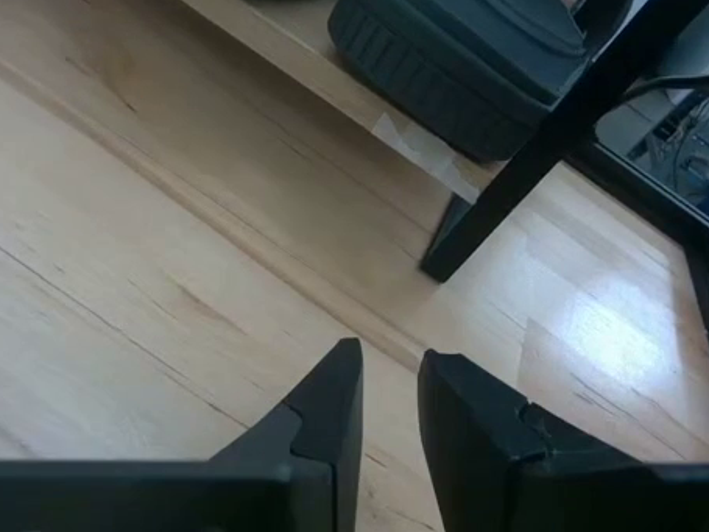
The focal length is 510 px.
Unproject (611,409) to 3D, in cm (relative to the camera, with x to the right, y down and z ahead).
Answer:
(9.5, 5.3, 18.9)

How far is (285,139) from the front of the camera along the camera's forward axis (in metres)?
0.196

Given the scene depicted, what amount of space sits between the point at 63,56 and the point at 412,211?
136 mm

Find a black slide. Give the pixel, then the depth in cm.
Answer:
(465, 49), 13.0 cm

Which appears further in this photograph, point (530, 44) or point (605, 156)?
point (605, 156)

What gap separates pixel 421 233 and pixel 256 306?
87mm

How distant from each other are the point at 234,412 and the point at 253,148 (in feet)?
0.334

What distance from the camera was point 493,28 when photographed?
0.444 feet

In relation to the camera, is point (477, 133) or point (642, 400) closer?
point (477, 133)

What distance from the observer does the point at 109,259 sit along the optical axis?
0.404 ft

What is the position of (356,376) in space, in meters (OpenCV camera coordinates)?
(0.000, 0.019, 0.085)

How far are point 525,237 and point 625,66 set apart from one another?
0.408 ft

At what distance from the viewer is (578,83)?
133 millimetres

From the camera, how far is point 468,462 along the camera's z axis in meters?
0.074

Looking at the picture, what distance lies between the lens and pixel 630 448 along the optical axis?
0.589 ft

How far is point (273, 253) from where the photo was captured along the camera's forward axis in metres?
0.153

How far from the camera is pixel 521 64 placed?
132 millimetres

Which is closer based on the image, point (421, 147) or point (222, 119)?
point (421, 147)
